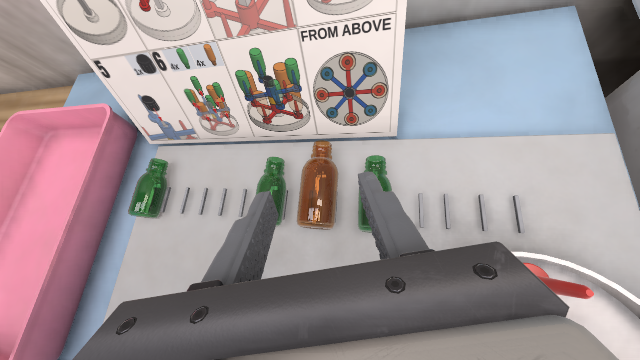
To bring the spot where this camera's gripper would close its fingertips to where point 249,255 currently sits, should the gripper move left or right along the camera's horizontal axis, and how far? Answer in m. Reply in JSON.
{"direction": "left", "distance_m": 0.029}

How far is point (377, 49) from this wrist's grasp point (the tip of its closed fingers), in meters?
0.186

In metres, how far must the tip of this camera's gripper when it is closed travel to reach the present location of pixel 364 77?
0.180

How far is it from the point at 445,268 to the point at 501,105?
33.4 cm

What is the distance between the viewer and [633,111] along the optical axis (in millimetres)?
262

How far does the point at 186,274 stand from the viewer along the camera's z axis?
1.028 feet

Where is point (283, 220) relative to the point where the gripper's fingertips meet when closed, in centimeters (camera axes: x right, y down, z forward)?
(-4.6, 4.4, 15.2)

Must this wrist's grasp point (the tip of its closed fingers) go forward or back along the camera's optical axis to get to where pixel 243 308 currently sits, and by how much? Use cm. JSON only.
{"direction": "back", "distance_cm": 9.4}

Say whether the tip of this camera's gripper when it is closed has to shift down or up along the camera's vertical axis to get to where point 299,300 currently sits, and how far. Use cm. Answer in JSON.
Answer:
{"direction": "down", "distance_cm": 2.0}

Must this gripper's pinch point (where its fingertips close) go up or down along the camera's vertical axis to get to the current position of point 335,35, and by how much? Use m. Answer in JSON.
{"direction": "up", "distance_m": 0.163}

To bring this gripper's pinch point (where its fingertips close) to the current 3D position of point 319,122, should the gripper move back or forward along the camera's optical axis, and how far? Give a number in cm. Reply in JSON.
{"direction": "forward", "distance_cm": 16.4}

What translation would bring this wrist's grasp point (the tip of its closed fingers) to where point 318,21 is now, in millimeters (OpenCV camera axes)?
(1, -174, 84)

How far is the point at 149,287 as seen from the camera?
0.320m

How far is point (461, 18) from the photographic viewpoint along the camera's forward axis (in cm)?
34.8

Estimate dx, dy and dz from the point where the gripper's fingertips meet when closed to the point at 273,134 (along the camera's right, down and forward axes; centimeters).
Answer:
(-6.8, -7.8, 19.3)

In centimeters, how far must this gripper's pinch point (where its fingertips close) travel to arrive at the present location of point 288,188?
17.0

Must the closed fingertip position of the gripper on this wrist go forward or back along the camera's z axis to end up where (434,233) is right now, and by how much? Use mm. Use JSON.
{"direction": "forward", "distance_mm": 106}

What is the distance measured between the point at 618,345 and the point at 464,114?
0.256 m

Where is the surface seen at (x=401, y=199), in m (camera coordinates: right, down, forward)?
(0.099, 0.024, 0.278)

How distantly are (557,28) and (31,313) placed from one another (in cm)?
78.2
